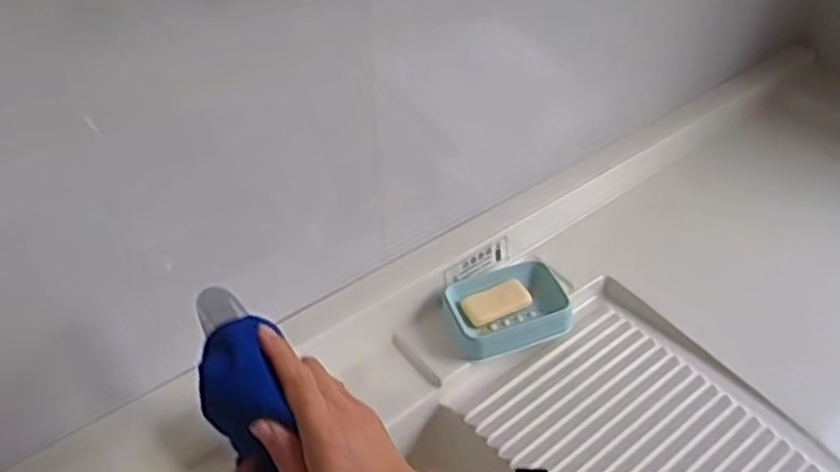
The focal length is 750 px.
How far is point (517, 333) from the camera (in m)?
0.778
